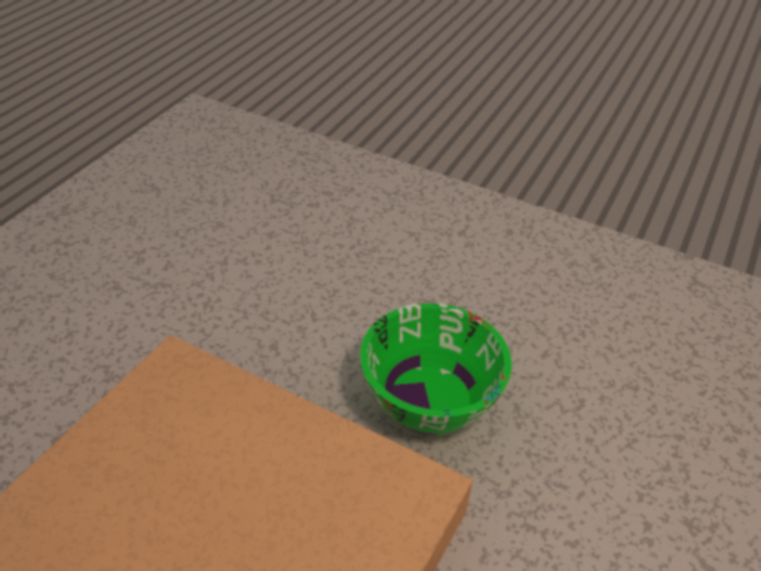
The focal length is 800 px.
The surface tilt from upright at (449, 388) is 90°.
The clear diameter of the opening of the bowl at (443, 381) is 7.7 cm.
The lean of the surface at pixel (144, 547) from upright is 90°.
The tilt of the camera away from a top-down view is 47°.
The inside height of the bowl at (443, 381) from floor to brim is 3.6 cm.
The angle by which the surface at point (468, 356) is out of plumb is 26°.
